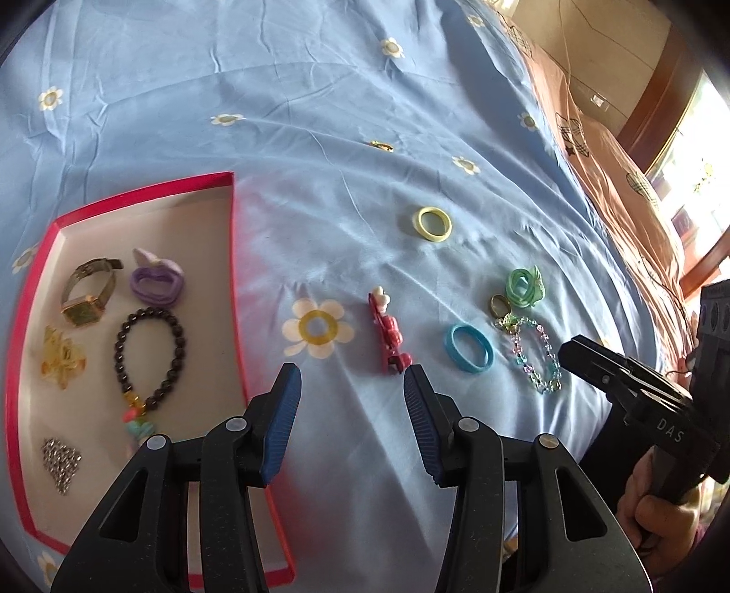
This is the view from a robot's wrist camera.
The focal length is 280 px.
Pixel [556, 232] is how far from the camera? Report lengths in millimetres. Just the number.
307
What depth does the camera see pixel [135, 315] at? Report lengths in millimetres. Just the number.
153
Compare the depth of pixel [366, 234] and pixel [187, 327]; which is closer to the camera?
pixel [187, 327]
